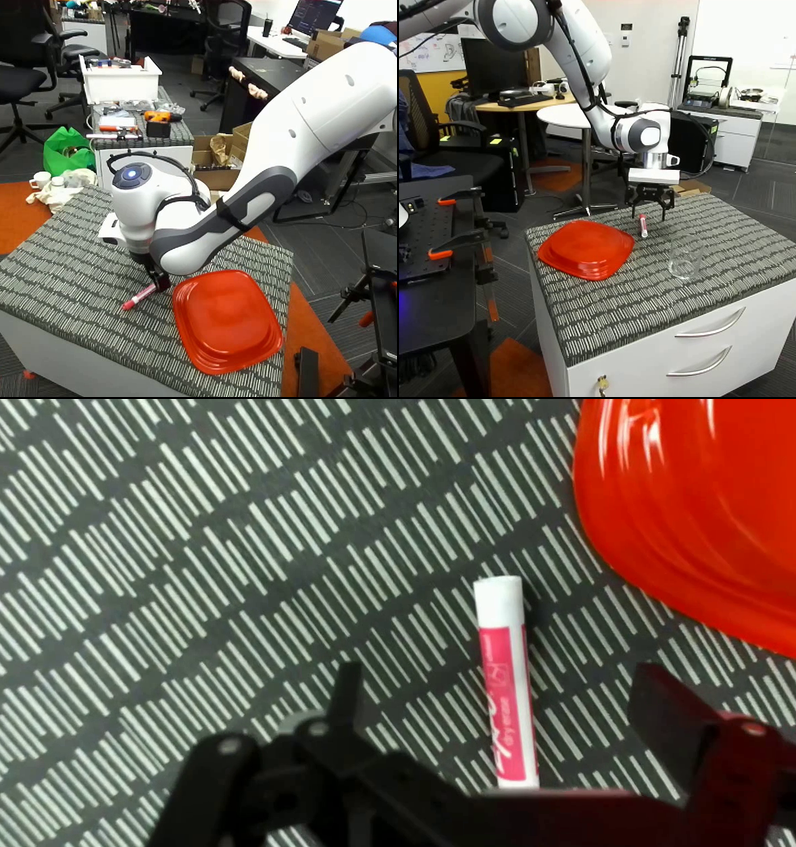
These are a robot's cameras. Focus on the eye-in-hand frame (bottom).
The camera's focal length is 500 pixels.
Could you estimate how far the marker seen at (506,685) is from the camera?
19.0 cm
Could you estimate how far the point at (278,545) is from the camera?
19.8 cm
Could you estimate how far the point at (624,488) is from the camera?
18.1 cm
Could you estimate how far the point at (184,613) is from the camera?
20.4 cm
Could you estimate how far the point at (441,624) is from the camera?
20.4 cm
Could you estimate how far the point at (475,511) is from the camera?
19.5 cm
